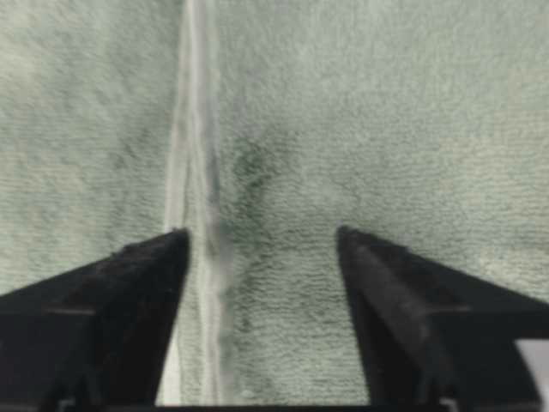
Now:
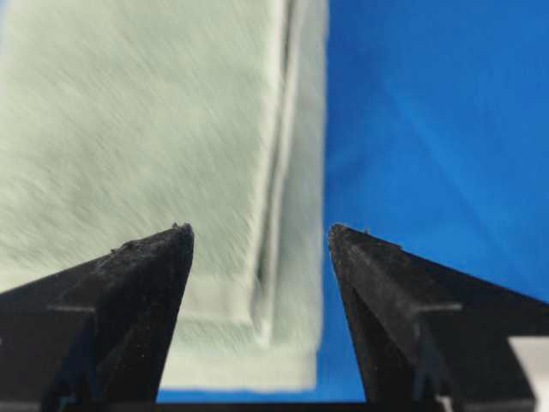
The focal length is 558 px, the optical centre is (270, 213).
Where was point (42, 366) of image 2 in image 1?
on the gripper
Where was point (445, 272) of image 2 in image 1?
on the gripper
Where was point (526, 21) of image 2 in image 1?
out of view
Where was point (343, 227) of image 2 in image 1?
on the gripper
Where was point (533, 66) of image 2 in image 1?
out of view
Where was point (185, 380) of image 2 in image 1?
out of view
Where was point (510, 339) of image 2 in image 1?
on the gripper
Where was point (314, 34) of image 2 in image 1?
out of view
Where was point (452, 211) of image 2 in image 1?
out of view
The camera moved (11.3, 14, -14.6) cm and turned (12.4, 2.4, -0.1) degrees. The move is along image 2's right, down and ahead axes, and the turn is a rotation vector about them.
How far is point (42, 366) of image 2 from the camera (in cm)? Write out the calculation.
In image 1: it moves with the camera, so can't triangulate
Depth by eye ≈ 7.7 cm
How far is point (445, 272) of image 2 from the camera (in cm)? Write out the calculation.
In image 1: it moves with the camera, so can't triangulate
Depth by eye ≈ 10.9 cm
